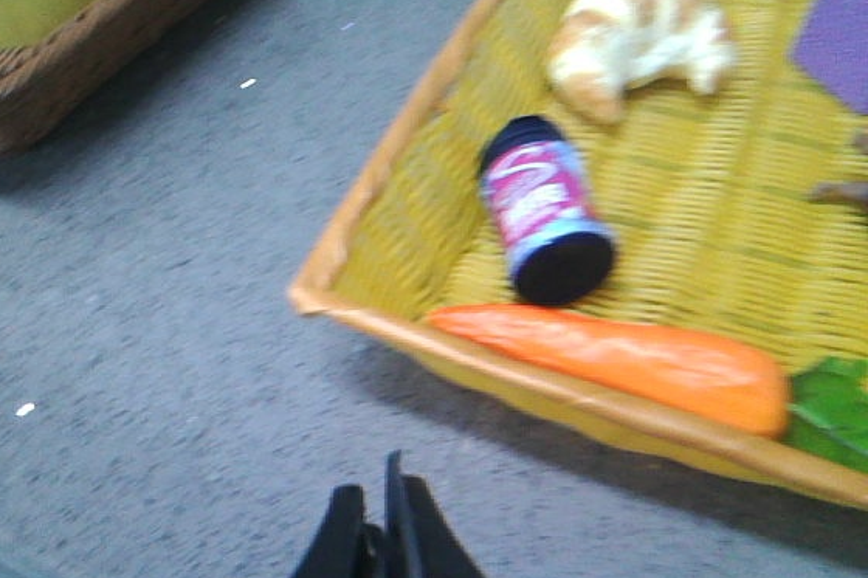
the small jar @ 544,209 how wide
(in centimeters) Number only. 4.0
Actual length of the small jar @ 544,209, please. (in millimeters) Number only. 90
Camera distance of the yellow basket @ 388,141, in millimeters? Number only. 341
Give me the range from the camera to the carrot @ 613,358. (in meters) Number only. 0.298
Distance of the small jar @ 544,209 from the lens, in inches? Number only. 12.9
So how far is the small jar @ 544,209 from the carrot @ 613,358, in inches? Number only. 2.8
